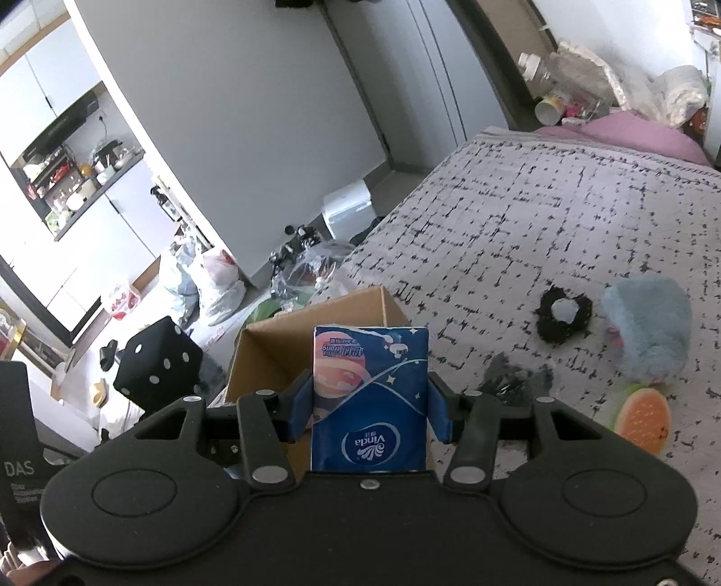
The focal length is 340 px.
1. How far into the scene is the fluffy blue plush at [650, 333], counting from the camera?
a) 17.6 centimetres
b) 26.1 centimetres
c) 38.5 centimetres
a
2. Can you tell if the black scrunchie at [564, 315] is more than 12 centimetres away from the camera?
a) No
b) Yes
b
3. How much distance separates the camera from the orange-slice toy at [640, 419]?
a) 16.3 centimetres
b) 3.9 centimetres
c) 6.3 centimetres
d) 10.1 centimetres
a
4. Camera-to-point [207, 233] range?
a) 127.6 centimetres
b) 433.0 centimetres
c) 235.1 centimetres
a
5. Let me know whether the blue Vinda tissue pack at [370, 401] is farther from the camera than 6 centimetres.
a) No
b) Yes
b
6. Estimate the distance between the camera and point [151, 384].
a) 177.3 centimetres
b) 92.5 centimetres
b
7. Point [275, 166] is how far from the camera?
a) 124.9 centimetres
b) 230.4 centimetres
a
